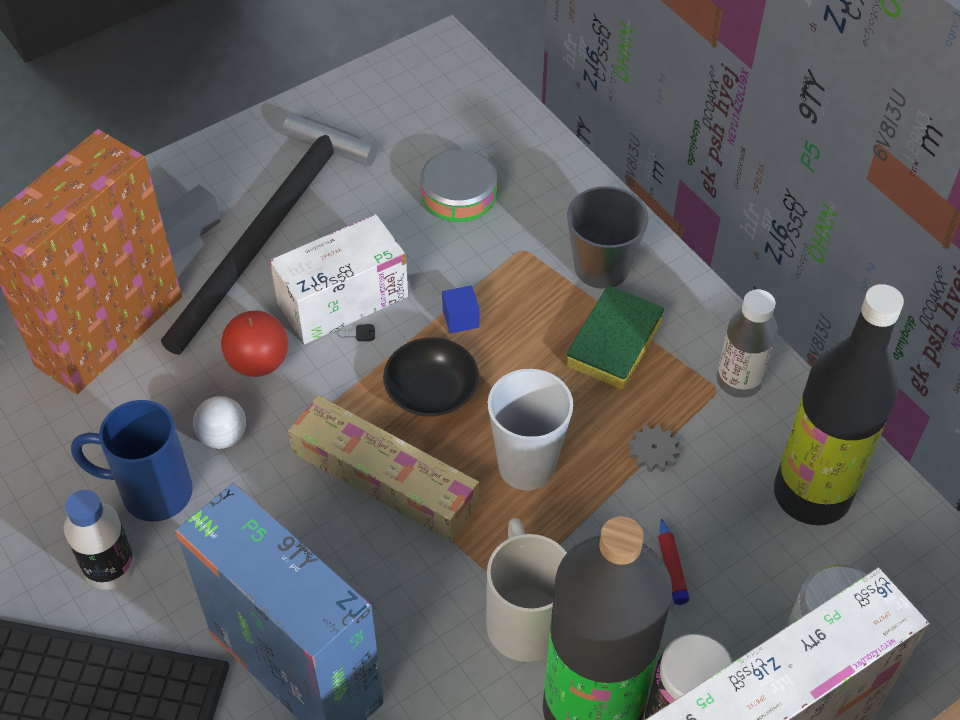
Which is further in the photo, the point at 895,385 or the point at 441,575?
the point at 441,575

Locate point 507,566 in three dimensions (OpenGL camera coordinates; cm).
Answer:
(2.5, -18.4, -128.9)

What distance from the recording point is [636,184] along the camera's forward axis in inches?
76.60

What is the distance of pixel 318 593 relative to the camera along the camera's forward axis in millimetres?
1121

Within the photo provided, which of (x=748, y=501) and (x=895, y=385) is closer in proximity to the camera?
(x=895, y=385)

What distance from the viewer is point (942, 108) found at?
4.525 feet

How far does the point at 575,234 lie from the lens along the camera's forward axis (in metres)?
1.485

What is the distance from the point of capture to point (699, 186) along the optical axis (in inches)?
71.40

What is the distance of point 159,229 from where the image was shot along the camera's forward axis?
1443mm

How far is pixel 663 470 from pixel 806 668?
427mm

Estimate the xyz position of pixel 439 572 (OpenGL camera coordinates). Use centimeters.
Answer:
(-3.8, -19.8, -135.0)

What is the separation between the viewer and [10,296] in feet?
4.535

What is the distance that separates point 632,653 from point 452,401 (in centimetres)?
43.7

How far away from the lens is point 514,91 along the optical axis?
67.92 inches

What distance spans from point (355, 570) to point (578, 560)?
347 mm

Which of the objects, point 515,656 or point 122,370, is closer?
point 515,656

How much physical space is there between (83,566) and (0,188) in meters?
1.505
